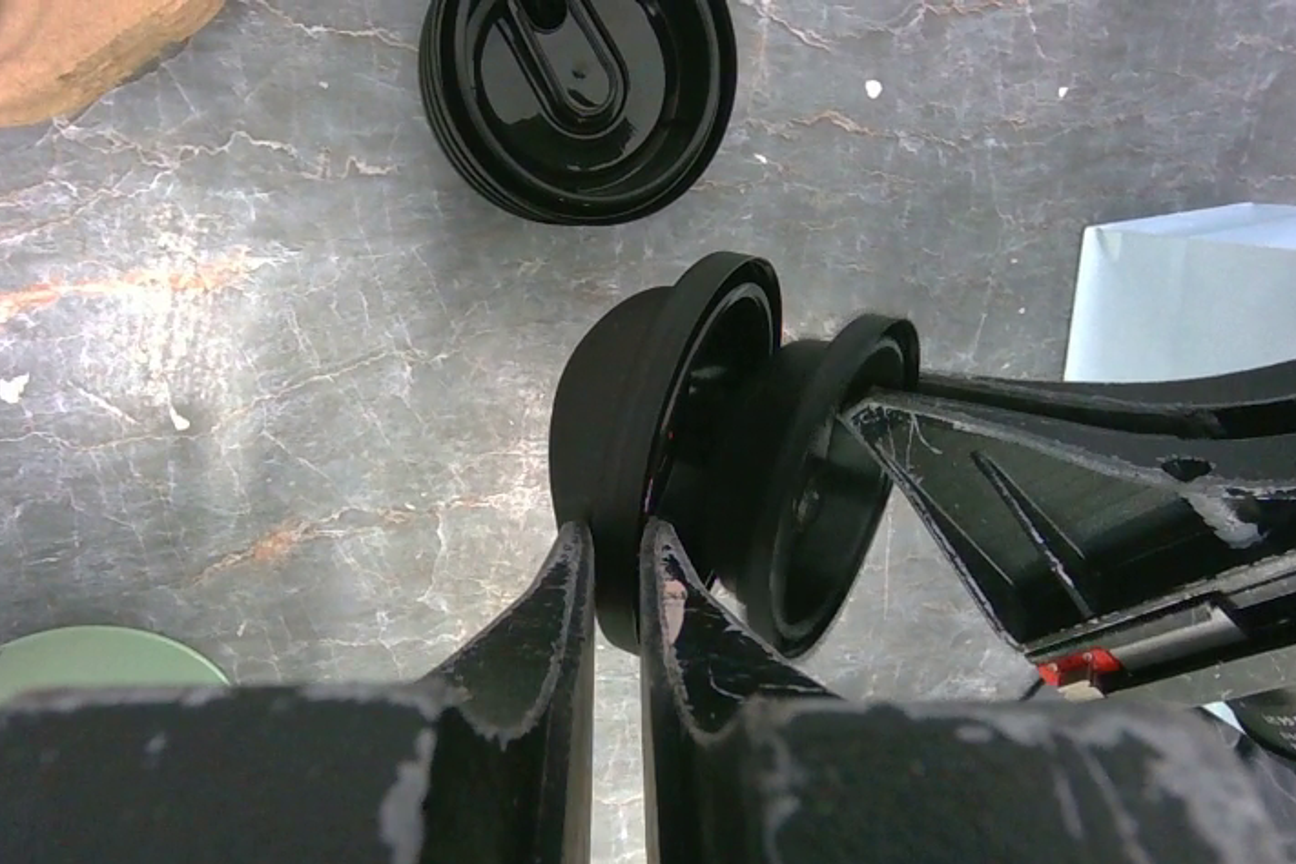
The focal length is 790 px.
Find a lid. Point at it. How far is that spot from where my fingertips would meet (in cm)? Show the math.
Where the fingertips would meet: at (618, 539), depth ≈ 14.9 cm
Lid: at (575, 86), depth ≈ 23.7 cm
Ahead = object depth - fingertip depth = 23.7 - 14.9 = 8.8 cm
Right of the fingertips ≈ -1.4 cm
Down from the fingertips ≈ -12.5 cm
Straight-line distance = sqrt(ahead^2 + right^2 + down^2) = sqrt(8.8^2 + (-1.4)^2 + (-12.5)^2) = 15.4 cm
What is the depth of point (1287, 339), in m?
0.30
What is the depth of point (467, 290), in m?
0.29
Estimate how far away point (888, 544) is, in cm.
40.1
